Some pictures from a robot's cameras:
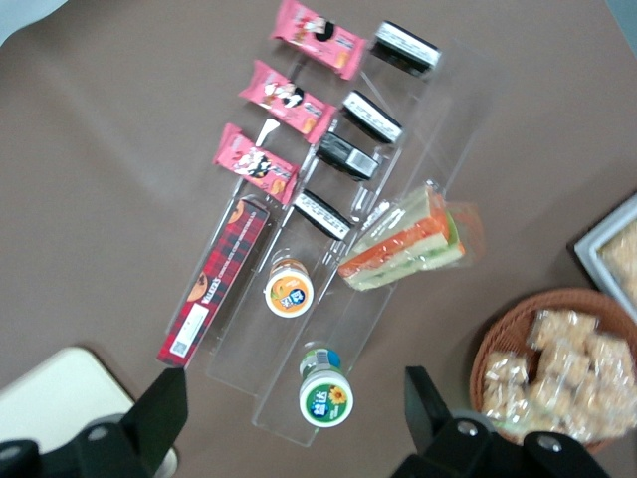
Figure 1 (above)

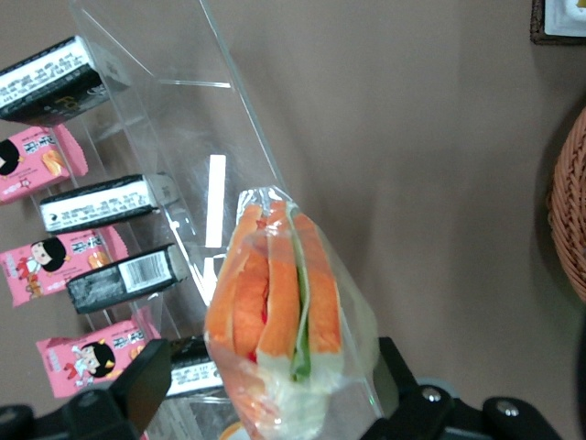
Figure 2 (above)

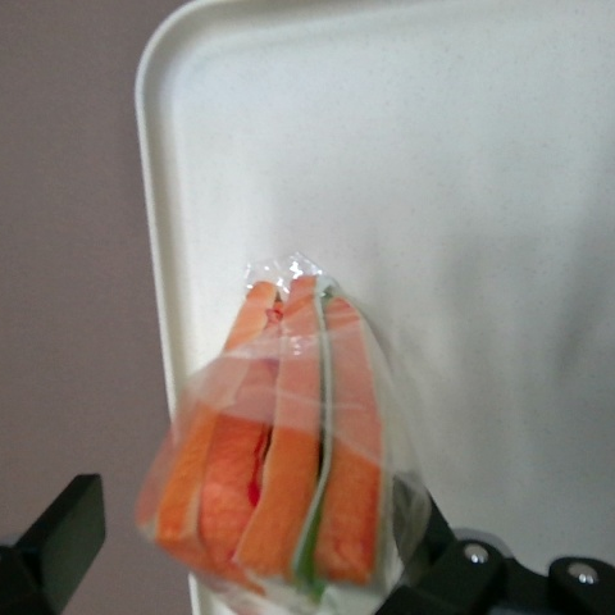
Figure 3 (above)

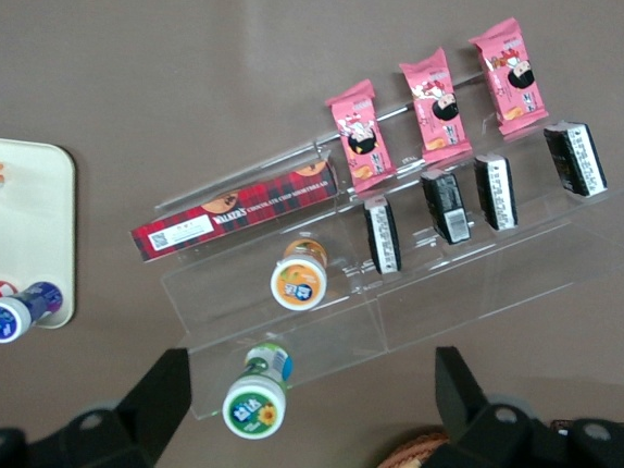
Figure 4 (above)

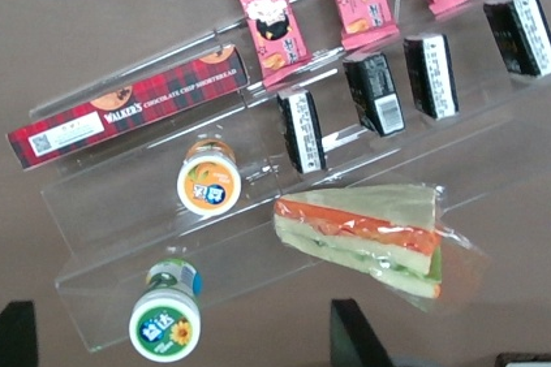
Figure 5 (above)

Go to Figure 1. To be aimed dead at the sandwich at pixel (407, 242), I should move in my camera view up.
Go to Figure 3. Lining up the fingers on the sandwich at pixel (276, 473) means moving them 1 centimetre right and 2 centimetres up.
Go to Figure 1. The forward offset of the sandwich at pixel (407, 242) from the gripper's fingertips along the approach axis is 23 centimetres.
